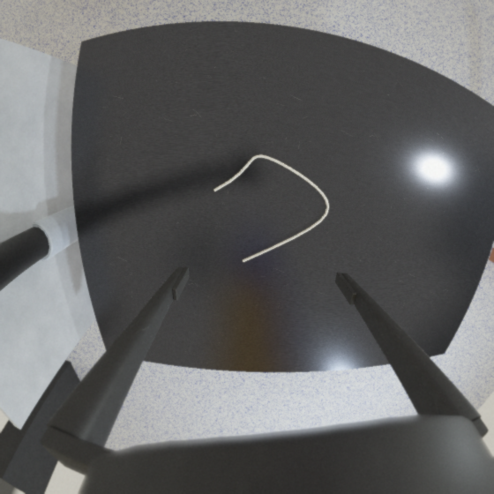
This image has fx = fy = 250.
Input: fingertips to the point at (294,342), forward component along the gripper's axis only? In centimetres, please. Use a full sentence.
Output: Along the gripper's pointing direction, the point at (294,342) lies ahead of the fingertips by 30.7 cm.
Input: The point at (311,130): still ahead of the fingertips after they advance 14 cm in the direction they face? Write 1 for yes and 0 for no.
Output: 1
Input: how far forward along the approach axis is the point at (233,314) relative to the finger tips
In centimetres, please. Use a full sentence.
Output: Ignoring sideways offset, the point at (233,314) is ahead of the fingertips along the tool axis by 30.0 cm.
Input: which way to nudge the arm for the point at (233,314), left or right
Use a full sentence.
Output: To reach the point at (233,314), the hand has to go left.
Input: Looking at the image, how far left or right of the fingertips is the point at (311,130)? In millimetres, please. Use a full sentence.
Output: The sideways correction needed to align the end effector with the point at (311,130) is 93 mm right.
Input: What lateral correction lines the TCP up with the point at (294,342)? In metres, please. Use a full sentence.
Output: The TCP must translate sideways to align with the point at (294,342), by 0.093 m right.
